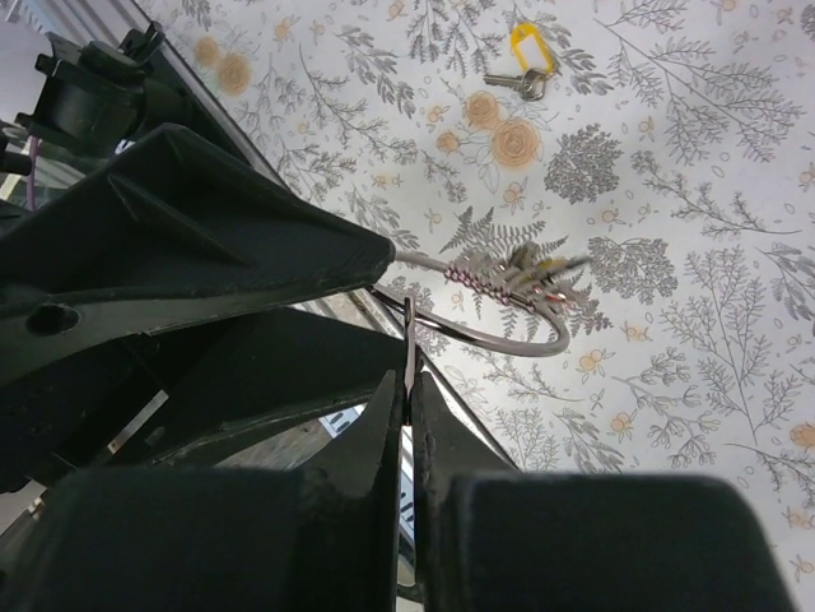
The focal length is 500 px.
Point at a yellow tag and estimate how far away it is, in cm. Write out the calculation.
Pixel: (530, 50)
Edges: (517, 25), (540, 68)
Size in pixels = sqrt((540 - 517)**2 + (68 - 25)**2) = 49 px
Physical size ~ 4.0 cm
Depth = focal length * physical size / size in pixels = 500 * 4.0 / 49 = 40.8 cm
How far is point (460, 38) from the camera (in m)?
0.420
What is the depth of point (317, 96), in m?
0.468
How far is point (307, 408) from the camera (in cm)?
16.1
